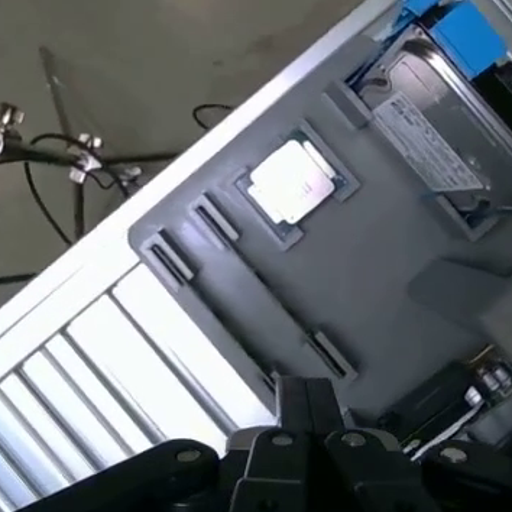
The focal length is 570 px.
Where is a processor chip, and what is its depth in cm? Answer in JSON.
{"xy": [295, 180], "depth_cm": 35.6}
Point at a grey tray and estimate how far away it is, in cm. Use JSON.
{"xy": [404, 246], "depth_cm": 36.9}
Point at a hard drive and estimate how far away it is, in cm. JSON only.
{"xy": [456, 138], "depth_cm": 25.9}
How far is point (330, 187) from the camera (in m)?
0.356
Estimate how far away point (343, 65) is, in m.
0.374
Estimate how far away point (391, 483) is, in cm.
9.0
